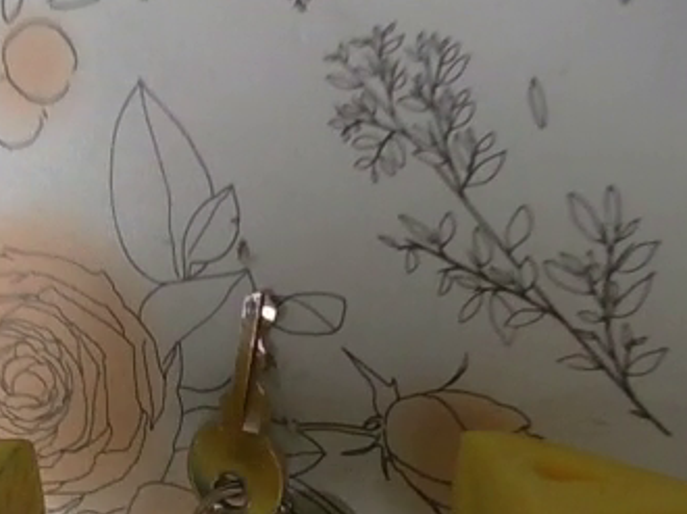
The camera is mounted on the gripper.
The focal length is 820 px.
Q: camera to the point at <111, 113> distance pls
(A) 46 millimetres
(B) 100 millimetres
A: B
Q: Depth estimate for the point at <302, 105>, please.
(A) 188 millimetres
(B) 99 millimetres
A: B
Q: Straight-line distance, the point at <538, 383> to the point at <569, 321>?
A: 9 millimetres
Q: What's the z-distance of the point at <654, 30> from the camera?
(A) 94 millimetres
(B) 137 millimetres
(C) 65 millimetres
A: A
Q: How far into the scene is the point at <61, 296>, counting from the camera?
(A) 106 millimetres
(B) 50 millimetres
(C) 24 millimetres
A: A
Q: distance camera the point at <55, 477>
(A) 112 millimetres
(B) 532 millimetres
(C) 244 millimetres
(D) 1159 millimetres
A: A
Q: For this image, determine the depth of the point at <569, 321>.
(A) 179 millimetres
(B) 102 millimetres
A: B
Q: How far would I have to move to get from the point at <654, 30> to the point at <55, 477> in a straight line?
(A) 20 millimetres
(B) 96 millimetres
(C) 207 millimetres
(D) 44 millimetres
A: B
